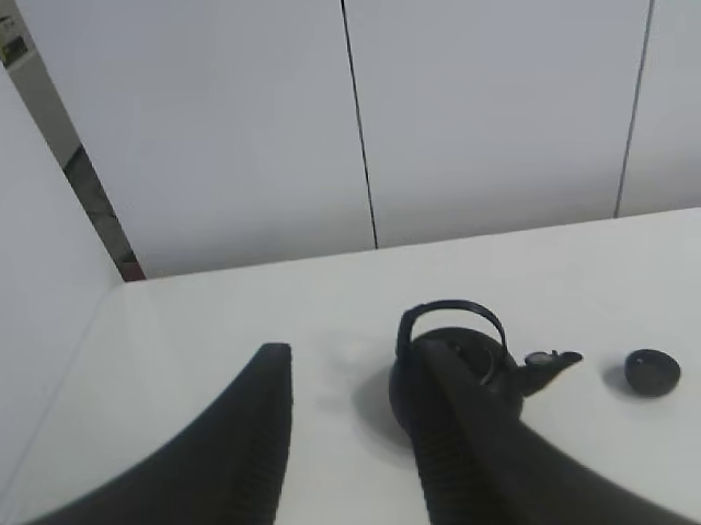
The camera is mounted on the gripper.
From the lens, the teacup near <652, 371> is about 532 mm away.
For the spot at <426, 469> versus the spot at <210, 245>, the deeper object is the spot at <210, 245>.
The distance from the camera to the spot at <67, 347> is 685 mm.
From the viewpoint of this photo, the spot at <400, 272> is 745 mm away.
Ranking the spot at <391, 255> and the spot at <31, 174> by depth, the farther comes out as the spot at <391, 255>.
